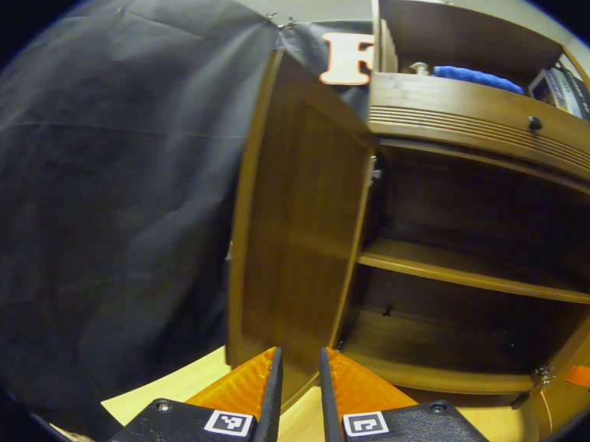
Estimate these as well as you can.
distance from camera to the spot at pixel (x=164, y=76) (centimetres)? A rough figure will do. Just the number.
45

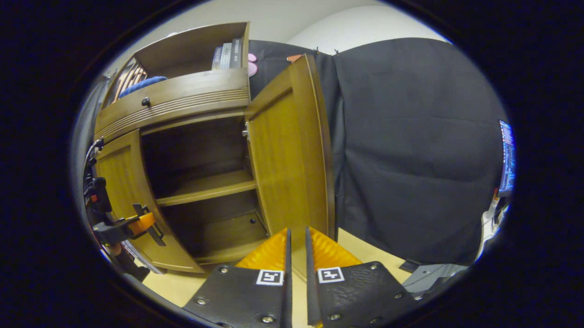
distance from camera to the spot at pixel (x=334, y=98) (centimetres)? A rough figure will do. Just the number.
93

